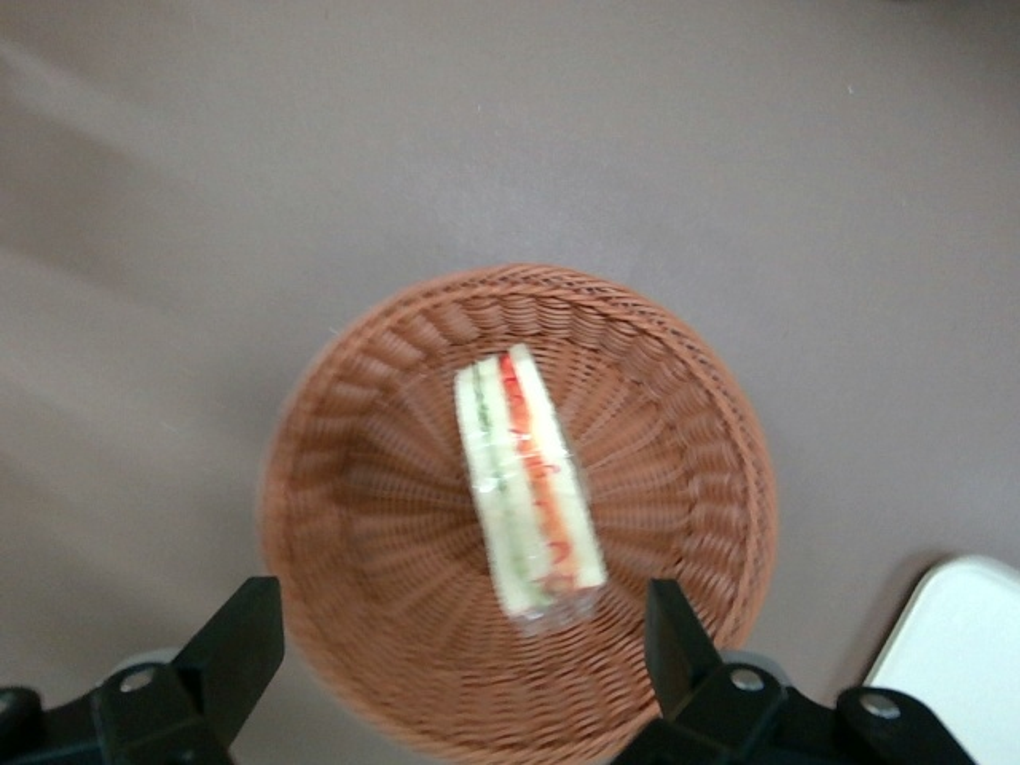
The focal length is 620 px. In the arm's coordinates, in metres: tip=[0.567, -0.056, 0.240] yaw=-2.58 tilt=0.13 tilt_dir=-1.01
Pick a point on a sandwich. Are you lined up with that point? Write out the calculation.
Sandwich: pixel (526, 478)
Going straight down, the gripper lands at: (488, 484)
Gap right in the picture ≈ 0.019 m
Gap up in the picture ≈ 0.004 m
Picture right, in the arm's axes = (cos(yaw), sin(yaw)) = (cos(-2.58), sin(-2.58)) = (-0.846, -0.533)
Picture up, in the arm's axes = (-sin(yaw), cos(yaw)) = (0.533, -0.846)
Move = gap right × picture right + gap up × picture up = 0.019 × (-0.846, -0.533) + 0.004 × (0.533, -0.846) = (-0.014, -0.014) m
Goal = tip + move = (0.567, -0.056) + (-0.014, -0.014) = (0.553, -0.070) m
Distance to move = √((-0.014)² + (-0.014)²) = 0.01980 m
Lined up (within 0.02 m)? 0.01980 < 0.02, so yes
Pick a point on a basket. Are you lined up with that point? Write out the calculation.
Basket: pixel (367, 478)
Going straight down, the gripper lands at: (488, 484)
Gap right in the picture ≈ -0.079 m
Gap up in the picture ≈ -0.012 m
Picture right, in the arm's axes = (cos(yaw), sin(yaw)) = (cos(-2.58), sin(-2.58)) = (-0.846, -0.533)
Picture up, in the arm's axes = (-sin(yaw), cos(yaw)) = (0.533, -0.846)
Move = gap right × picture right + gap up × picture up = -0.079 × (-0.846, -0.533) + (-0.012) × (0.533, -0.846) = (0.060, 0.052) m
Goal = tip + move = (0.567, -0.056) + (0.060, 0.052) = (0.627, -0.004) m
Distance to move = √(0.060² + 0.052²) = 0.079 m
Lined up (within 0.02 m)? 0.079 ≥ 0.02, so no
